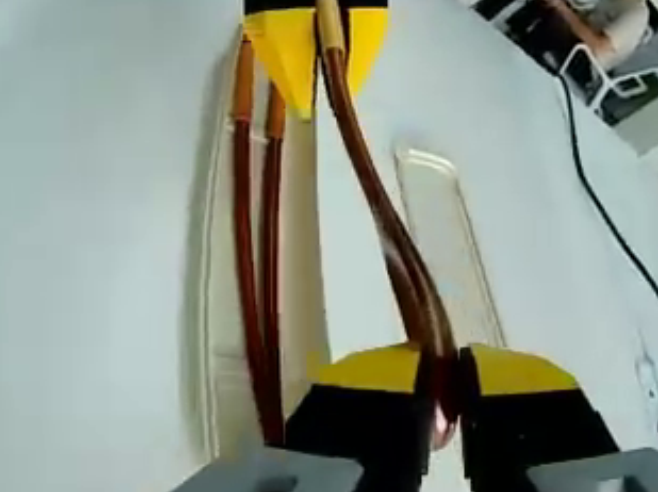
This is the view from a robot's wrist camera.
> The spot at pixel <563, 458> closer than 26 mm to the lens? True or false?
False.
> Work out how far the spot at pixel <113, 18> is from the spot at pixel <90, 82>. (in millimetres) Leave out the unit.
44
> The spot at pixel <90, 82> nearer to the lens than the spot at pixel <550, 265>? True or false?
True.
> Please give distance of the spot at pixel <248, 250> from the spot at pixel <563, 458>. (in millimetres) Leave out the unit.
158
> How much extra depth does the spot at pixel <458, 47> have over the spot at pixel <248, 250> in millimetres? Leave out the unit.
221
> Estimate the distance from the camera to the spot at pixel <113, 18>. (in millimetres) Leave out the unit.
196
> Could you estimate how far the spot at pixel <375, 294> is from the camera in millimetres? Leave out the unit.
234
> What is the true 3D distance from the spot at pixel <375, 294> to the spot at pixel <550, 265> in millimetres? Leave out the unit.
197
